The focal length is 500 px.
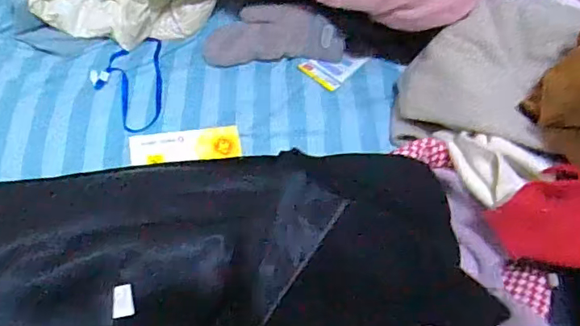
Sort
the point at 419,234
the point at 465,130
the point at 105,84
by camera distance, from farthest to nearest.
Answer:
the point at 105,84
the point at 465,130
the point at 419,234

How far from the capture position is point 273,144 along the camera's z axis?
718 mm

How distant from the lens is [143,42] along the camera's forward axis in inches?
31.02

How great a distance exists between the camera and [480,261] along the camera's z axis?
0.556 metres

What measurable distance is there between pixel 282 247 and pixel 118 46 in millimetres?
466

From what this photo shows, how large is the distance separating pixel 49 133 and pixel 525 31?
657 mm

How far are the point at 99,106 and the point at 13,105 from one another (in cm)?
11.9

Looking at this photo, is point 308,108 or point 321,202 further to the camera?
point 308,108

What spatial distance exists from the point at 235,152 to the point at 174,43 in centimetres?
24.3

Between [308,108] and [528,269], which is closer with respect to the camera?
[528,269]

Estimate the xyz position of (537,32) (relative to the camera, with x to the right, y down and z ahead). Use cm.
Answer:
(32.2, -17.1, 67.6)

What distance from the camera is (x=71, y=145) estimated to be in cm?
67.4

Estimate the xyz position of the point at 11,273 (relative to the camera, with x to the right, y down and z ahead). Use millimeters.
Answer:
(-295, 117, 514)

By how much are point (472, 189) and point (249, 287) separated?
0.278m

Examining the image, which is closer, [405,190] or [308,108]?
[405,190]

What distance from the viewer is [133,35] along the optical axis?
0.771 meters

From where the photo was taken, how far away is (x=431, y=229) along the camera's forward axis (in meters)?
0.558

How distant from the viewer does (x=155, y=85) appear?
29.36 inches

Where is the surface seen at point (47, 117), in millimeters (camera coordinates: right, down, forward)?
(-343, -64, 686)

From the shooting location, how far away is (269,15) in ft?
2.441

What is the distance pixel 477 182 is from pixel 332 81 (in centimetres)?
28.2

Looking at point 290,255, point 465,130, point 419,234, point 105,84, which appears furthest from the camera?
point 105,84

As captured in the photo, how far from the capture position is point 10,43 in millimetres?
756
